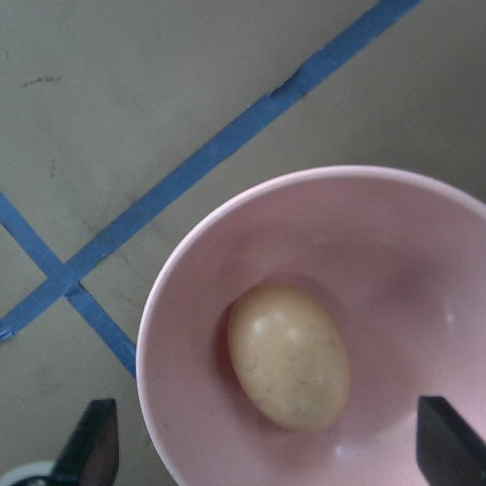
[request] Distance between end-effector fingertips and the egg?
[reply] 0.025 meters.
